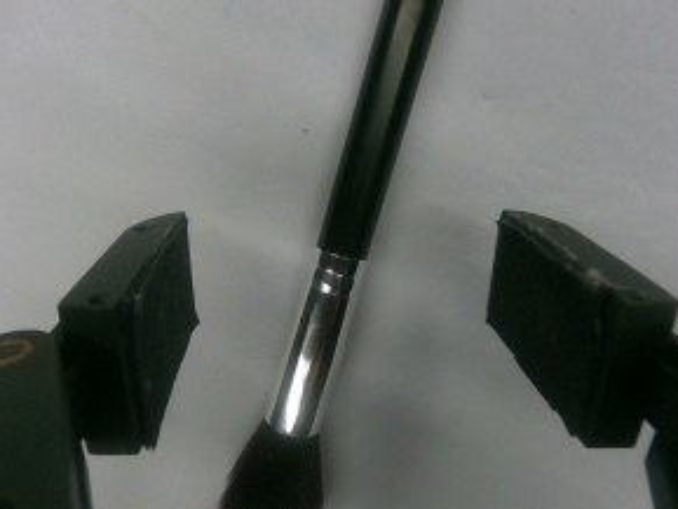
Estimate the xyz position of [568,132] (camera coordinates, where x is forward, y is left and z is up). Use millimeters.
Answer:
(107, -47, 25)

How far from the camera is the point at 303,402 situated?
118mm

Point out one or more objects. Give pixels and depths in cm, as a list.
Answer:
- brush (339, 273): 11.3 cm

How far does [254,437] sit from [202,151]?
71 millimetres

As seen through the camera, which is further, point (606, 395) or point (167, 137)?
point (167, 137)

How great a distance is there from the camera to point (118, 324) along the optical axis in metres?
0.067

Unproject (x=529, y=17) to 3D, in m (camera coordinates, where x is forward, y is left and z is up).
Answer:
(0.104, -0.038, 0.047)

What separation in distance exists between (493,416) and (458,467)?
0.016 meters

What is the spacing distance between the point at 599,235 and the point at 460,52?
0.048m

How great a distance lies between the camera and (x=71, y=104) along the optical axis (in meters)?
0.117

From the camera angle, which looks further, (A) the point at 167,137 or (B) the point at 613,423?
(A) the point at 167,137

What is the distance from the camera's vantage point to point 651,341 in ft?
0.240

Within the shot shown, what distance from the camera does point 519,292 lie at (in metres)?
0.094

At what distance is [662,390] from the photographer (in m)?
0.073

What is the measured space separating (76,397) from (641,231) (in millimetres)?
111

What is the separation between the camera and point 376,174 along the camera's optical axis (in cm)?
10.8

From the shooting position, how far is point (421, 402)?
4.85 inches
